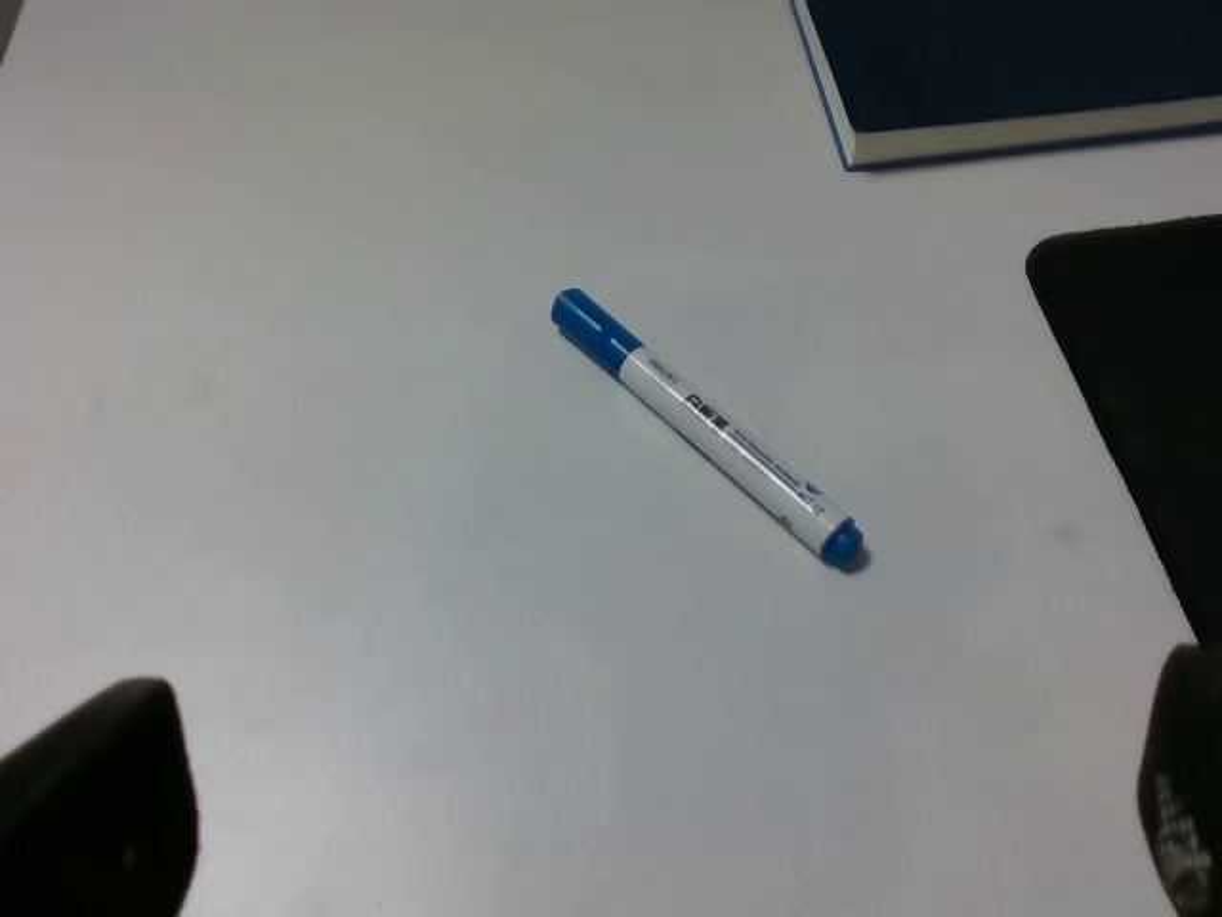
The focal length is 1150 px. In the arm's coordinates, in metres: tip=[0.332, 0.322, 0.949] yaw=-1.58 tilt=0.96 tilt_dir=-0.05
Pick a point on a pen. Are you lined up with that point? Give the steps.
Pen: at (711, 430)
Where the gripper would land, going straight down: below the picture
Error right in the picture ≈ 0.039 m
Error up in the picture ≈ 0.171 m
Picture right, in the arm's axes = (cos(yaw), sin(yaw)) = (cos(-1.58), sin(-1.58)) = (-0.009, -1.000)
Picture up, in the arm's axes = (-sin(yaw), cos(yaw)) = (1.000, -0.009)
Move = error right × picture right + error up × picture up = 0.039 × (-0.009, -1.000) + 0.171 × (1.000, -0.009) = (0.171, -0.041) m
New position = tip + move = (0.332, 0.322) + (0.171, -0.041) = (0.503, 0.281) m
Length of the move = √(0.171² + (-0.041)²) = 0.176 m
Lined up (within 0.02 m)? 0.176 ≥ 0.02, so no
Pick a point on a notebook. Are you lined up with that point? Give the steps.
Notebook: at (1012, 79)
Where the gripper would land, going straight down: below the picture
Error right in the picture ≈ 0.173 m
Error up in the picture ≈ 0.344 m
Picture right, in the arm's axes = (cos(yaw), sin(yaw)) = (cos(-1.58), sin(-1.58)) = (-0.009, -1.000)
Picture up, in the arm's axes = (-sin(yaw), cos(yaw)) = (1.000, -0.009)
Move = error right × picture right + error up × picture up = 0.173 × (-0.009, -1.000) + 0.344 × (1.000, -0.009) = (0.342, -0.176) m
New position = tip + move = (0.332, 0.322) + (0.342, -0.176) = (0.674, 0.146) m
Length of the move = √(0.342² + (-0.176)²) = 0.385 m
Lined up (within 0.02 m)? 0.385 ≥ 0.02, so no
